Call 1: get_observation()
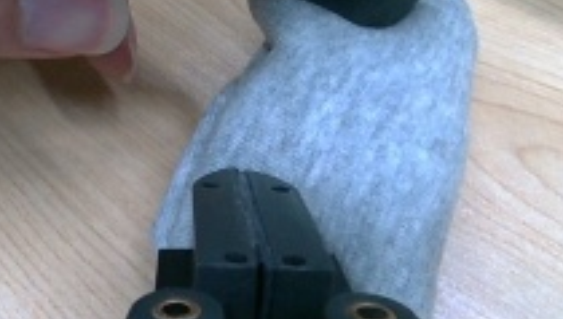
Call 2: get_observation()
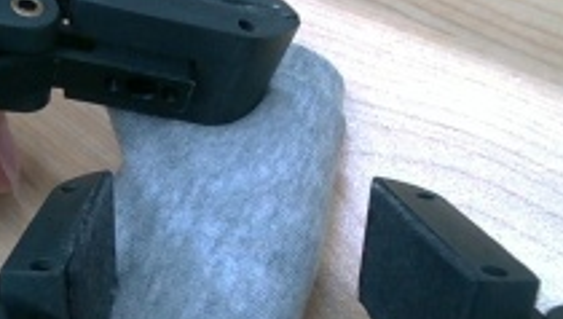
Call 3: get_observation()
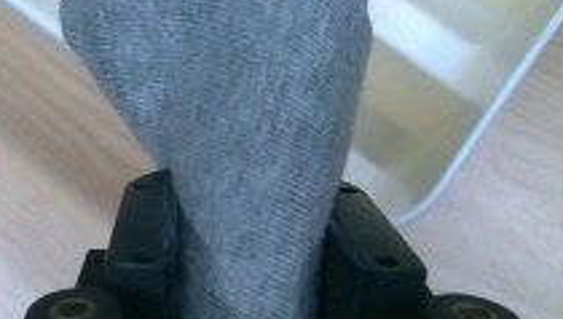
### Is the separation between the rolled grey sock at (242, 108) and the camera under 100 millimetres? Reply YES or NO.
YES

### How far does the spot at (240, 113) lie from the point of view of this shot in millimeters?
83 millimetres or so.

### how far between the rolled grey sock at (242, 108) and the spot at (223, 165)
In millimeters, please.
Somewhere around 9 millimetres.

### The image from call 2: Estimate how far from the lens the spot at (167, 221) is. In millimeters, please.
102 millimetres or so.

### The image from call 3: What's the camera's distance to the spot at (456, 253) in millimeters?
237 millimetres from the camera.

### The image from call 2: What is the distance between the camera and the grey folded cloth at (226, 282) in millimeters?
I'd estimate 99 millimetres.

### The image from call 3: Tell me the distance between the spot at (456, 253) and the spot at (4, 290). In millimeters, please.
About 179 millimetres, straight-line.

